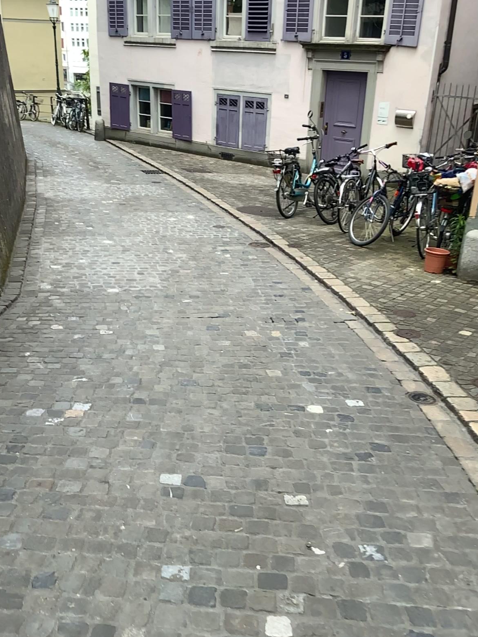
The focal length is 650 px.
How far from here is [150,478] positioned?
2.84 meters

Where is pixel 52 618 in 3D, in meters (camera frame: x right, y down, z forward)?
(-0.57, 0.92, 2.01)

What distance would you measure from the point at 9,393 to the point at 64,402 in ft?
1.10

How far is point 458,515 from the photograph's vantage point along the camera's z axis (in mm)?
2761

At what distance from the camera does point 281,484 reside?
2884mm

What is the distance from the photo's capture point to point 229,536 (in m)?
2.50

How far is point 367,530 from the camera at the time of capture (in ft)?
8.54

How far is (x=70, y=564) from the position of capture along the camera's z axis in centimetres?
226

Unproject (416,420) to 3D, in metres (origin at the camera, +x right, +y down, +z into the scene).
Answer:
(0.99, 0.57, 3.63)

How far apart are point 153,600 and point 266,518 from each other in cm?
65

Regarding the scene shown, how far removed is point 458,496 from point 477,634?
86 cm

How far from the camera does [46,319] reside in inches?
187

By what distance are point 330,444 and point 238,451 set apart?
0.48m

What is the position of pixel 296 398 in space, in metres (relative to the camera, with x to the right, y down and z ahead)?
(0.34, 0.47, 3.80)

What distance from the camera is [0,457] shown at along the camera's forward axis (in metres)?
2.92

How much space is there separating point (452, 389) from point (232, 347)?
1.47 meters

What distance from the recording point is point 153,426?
3319 mm
